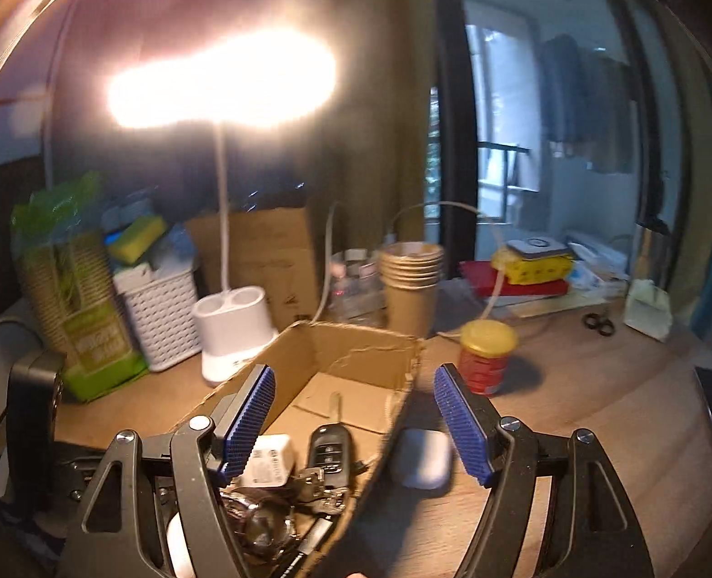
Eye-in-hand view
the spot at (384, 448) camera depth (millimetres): 156
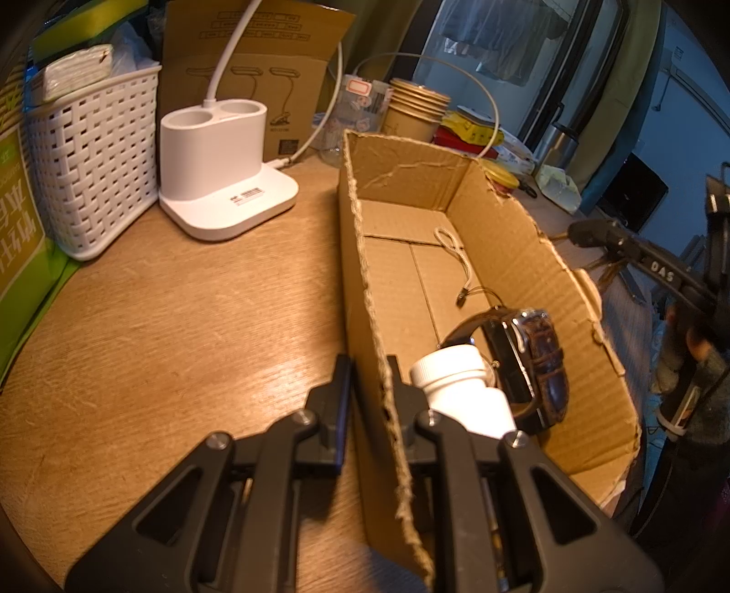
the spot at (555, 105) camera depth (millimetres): 748
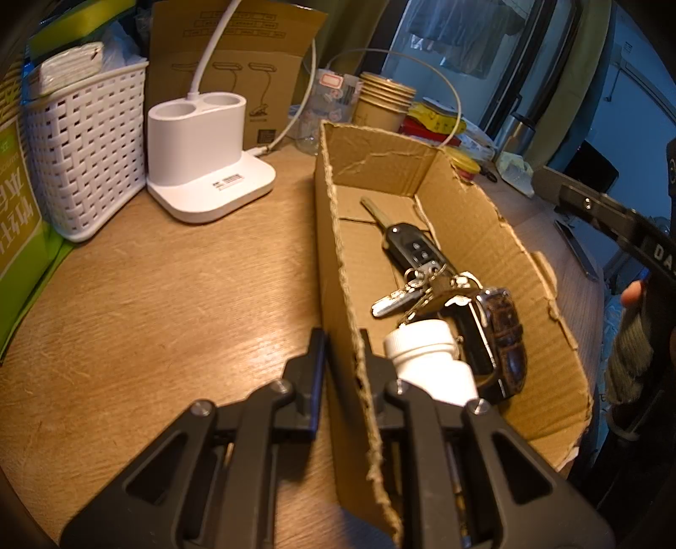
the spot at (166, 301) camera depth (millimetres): 127
